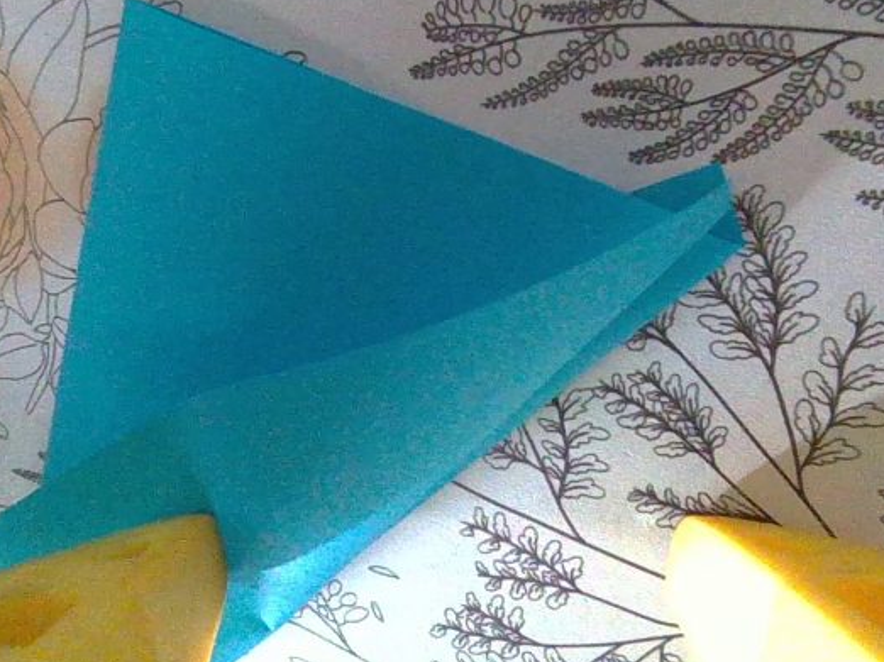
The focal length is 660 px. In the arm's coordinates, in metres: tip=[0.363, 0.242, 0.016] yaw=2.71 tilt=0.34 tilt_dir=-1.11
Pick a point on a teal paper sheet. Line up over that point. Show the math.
Teal paper sheet: pixel (336, 288)
Where the gripper would land: (466, 522)
Offset right in the picture ≈ -0.017 m
Offset up in the picture ≈ 0.036 m
Picture right, in the arm's axes = (cos(yaw), sin(yaw)) = (cos(2.71), sin(2.71)) = (-0.908, 0.418)
Picture up, in the arm's axes = (-sin(yaw), cos(yaw)) = (-0.418, -0.908)
Move = offset right × picture right + offset up × picture up = -0.017 × (-0.908, 0.418) + 0.036 × (-0.418, -0.908) = (0.000, -0.040) m
Goal = tip + move = (0.363, 0.242) + (0.000, -0.040) = (0.363, 0.202) m
Distance to move = √(0.000² + (-0.040)²) = 0.040 m
Lined up to begin with (within 0.02 m)? 0.040 ≥ 0.02, so no
